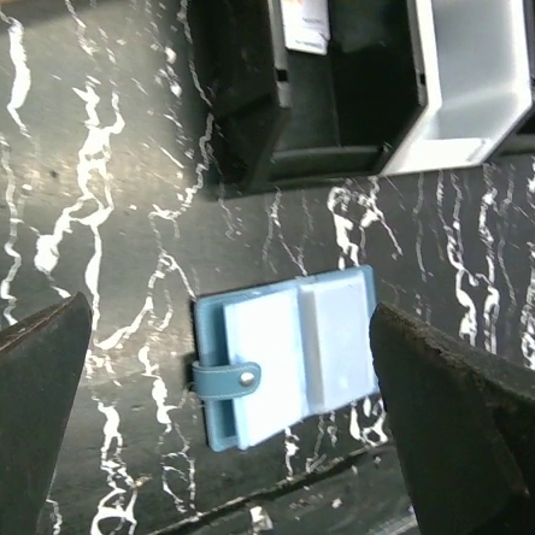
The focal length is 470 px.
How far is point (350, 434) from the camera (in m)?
0.377
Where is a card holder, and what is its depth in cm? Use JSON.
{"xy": [297, 342], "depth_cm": 34.0}
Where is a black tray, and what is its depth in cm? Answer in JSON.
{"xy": [242, 101], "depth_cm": 27.8}
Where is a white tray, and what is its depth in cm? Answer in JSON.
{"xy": [483, 65], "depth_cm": 38.1}
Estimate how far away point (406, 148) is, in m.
0.335
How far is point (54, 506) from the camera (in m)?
0.269
